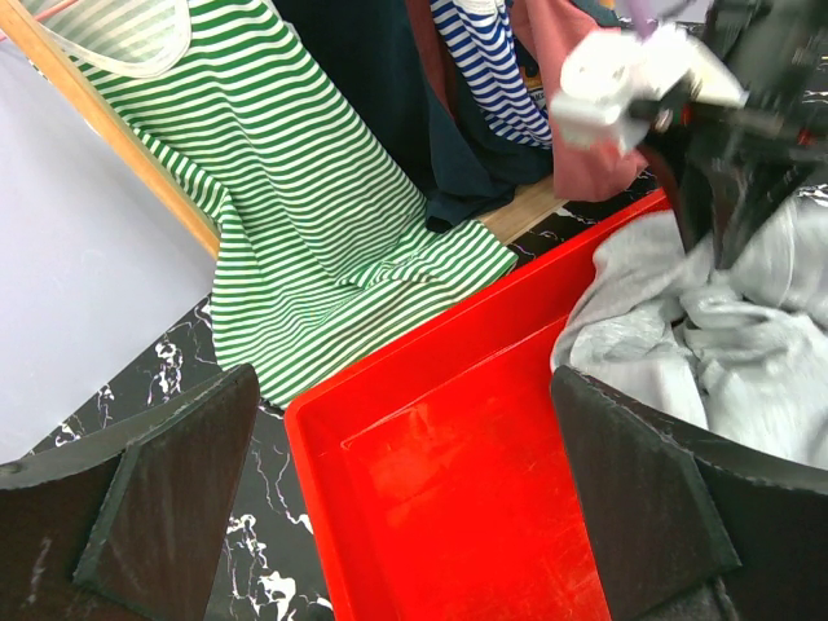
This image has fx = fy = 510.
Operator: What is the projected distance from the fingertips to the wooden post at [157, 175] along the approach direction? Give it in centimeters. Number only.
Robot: 31.2
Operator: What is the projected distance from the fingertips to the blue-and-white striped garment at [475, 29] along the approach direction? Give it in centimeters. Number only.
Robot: 29.5
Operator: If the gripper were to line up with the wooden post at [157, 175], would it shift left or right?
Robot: left
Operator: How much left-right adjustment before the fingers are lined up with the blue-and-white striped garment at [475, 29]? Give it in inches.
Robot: right by 1.6
